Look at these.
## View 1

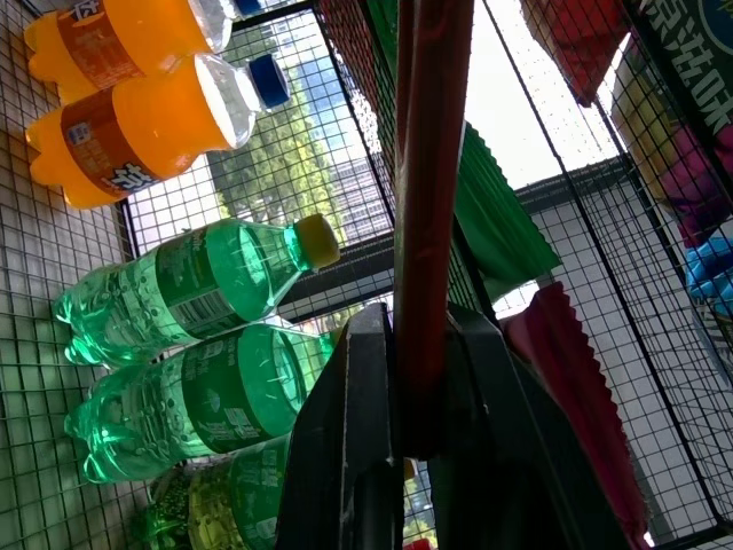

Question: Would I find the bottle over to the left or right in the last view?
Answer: left

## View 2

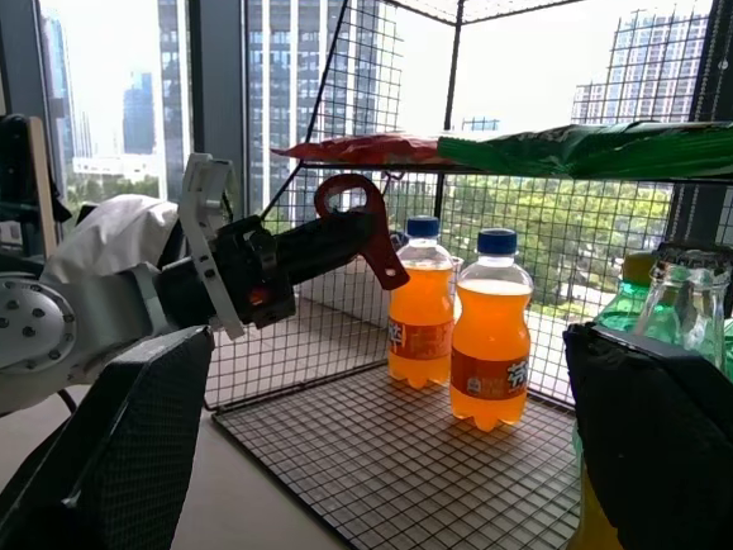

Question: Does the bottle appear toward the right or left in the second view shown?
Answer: right

